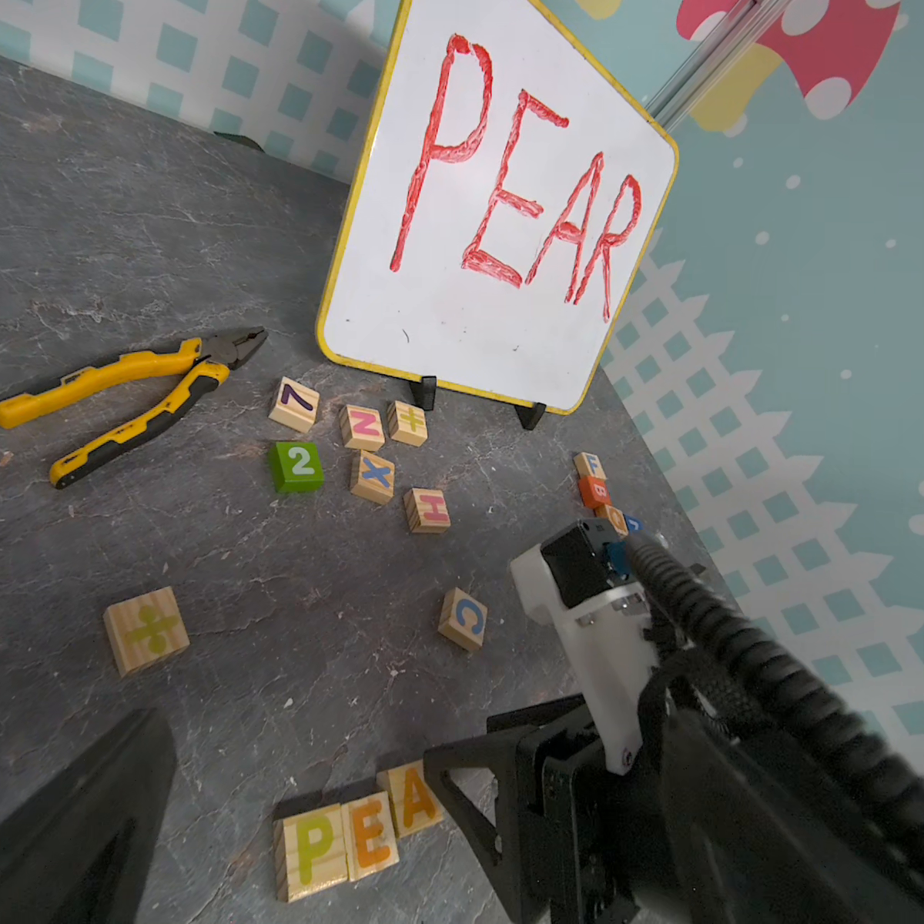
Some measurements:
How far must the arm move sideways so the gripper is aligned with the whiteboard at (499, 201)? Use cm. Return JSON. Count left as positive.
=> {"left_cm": -7.3}
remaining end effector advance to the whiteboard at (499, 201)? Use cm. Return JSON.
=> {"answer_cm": 40.9}
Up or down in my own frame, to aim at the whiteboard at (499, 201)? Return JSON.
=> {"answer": "up"}
